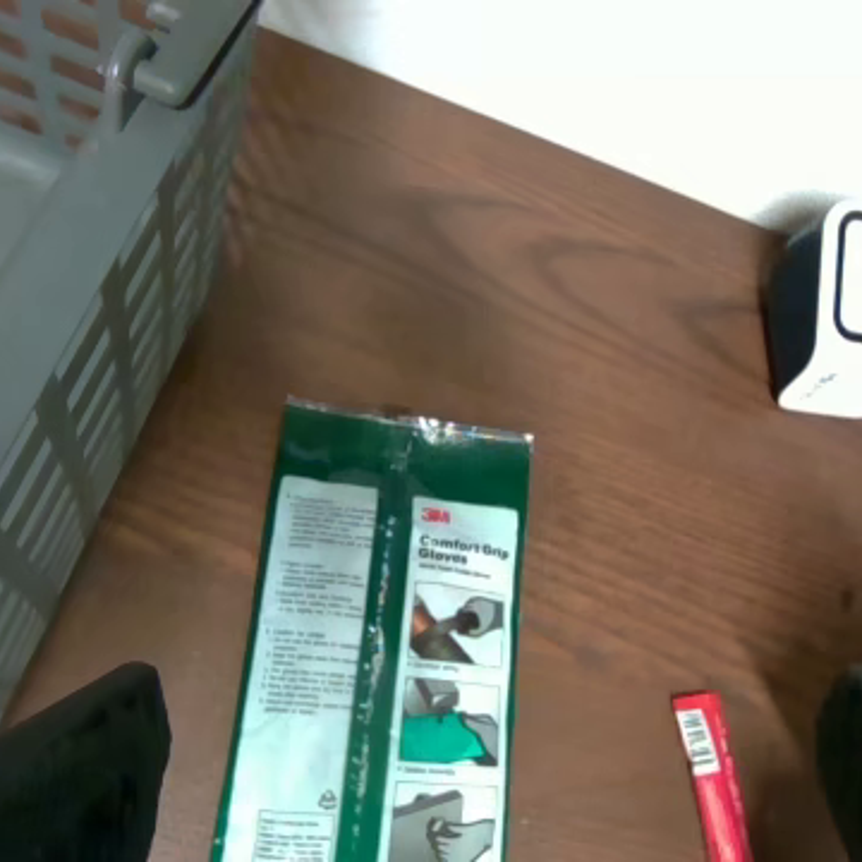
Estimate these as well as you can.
How far is the package at (367, 769) from the end effector fingertips? Roughly 31.7 cm
